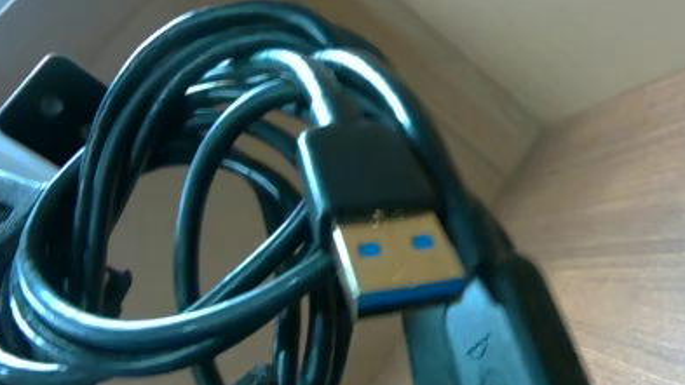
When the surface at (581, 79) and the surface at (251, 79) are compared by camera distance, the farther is the surface at (581, 79).
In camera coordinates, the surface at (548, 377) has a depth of 7 centimetres.
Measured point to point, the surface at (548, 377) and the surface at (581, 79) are 75 centimetres apart.
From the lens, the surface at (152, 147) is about 15 centimetres away.
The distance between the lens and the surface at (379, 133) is 10 centimetres.
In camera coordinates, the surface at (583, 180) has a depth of 64 centimetres.
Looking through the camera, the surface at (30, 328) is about 13 centimetres away.
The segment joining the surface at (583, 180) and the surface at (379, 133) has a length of 61 centimetres.
